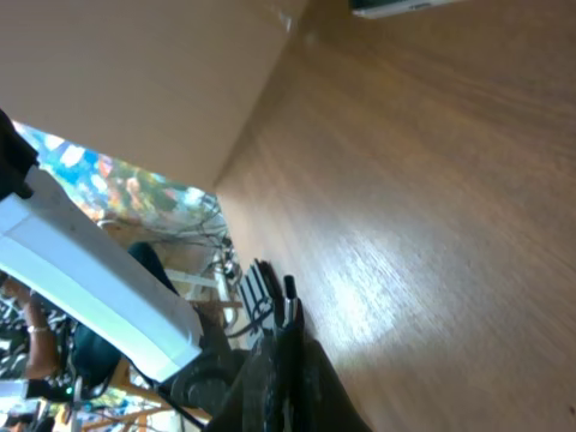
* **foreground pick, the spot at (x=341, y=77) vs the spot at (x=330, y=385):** The spot at (x=330, y=385).
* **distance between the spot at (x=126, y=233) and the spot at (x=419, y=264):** 2151 millimeters.
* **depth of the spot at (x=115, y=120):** 737 millimeters.
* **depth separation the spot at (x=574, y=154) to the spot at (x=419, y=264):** 86 millimeters.
